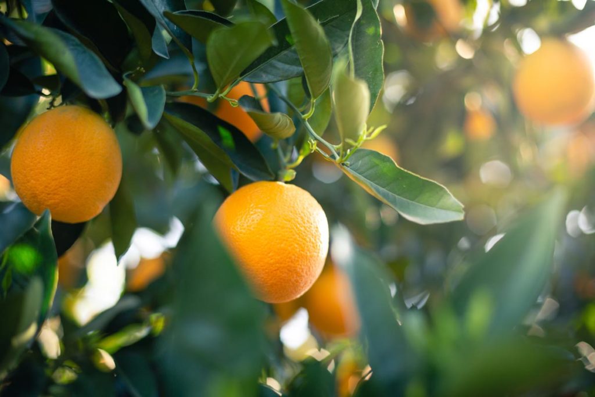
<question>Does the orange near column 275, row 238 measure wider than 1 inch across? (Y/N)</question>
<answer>Y</answer>
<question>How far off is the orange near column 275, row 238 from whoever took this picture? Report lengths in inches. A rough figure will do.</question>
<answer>21 inches</answer>
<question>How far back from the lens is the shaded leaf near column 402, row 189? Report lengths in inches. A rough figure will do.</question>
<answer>21 inches</answer>
